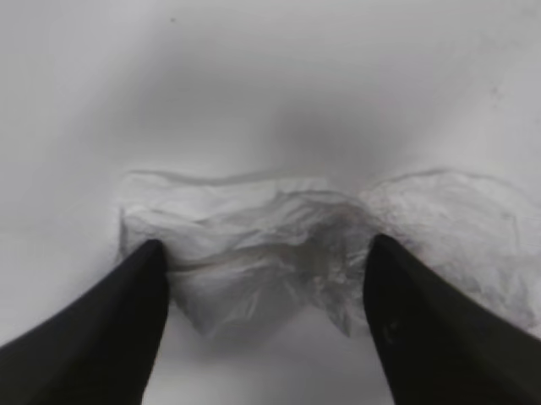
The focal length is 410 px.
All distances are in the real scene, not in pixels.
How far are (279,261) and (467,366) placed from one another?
2.43 inches

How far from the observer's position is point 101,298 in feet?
0.284

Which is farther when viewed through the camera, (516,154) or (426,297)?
(516,154)

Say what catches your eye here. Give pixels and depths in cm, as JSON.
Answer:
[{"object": "crumpled wad", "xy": [321, 245], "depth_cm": 11.8}]

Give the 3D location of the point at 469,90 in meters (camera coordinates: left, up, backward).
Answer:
(-0.049, 0.024, -0.105)

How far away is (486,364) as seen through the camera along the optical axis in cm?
6.4

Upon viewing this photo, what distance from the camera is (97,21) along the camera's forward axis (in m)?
0.096

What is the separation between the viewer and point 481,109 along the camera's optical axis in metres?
0.107

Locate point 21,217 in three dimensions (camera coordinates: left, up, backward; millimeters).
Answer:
(69, -8, -115)

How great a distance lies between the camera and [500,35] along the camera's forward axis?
0.100 m

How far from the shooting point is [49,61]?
99 millimetres

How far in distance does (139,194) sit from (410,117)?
74 mm

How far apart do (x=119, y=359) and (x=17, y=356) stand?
0.67 inches

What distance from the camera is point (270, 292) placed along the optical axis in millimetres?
126

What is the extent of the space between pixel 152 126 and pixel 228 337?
71mm

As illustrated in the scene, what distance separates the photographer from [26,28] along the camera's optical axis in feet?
0.316

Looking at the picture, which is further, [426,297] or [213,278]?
[213,278]
